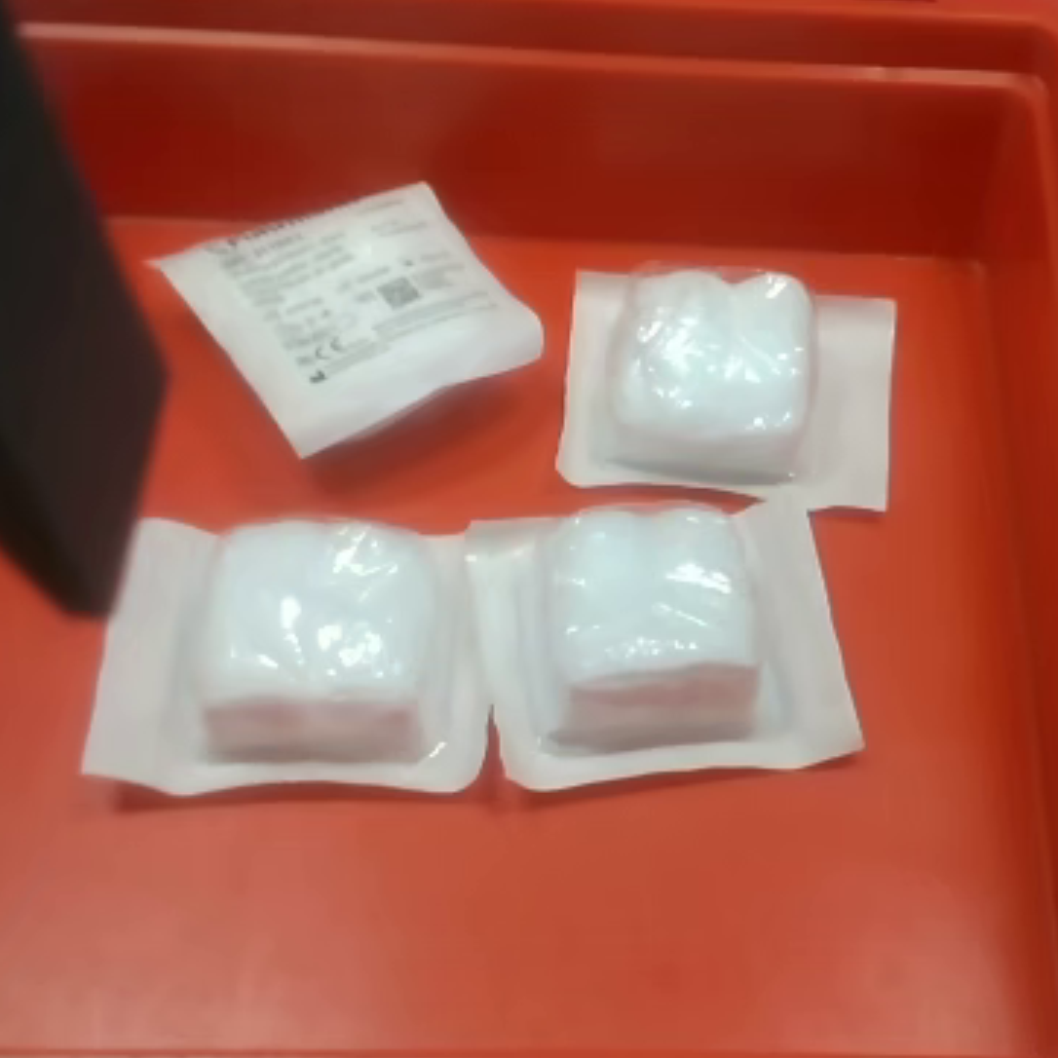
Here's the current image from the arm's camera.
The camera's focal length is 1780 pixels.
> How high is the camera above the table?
36.7 cm
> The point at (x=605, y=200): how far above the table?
1.7 cm
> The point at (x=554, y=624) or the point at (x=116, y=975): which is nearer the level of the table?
The point at (x=116, y=975)
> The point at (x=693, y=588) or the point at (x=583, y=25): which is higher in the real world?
The point at (x=583, y=25)
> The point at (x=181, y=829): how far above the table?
0.0 cm
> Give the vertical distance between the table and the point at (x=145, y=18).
6.6 cm
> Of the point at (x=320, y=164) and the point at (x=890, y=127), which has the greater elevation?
The point at (x=890, y=127)
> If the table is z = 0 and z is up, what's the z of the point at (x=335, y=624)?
2.9 cm
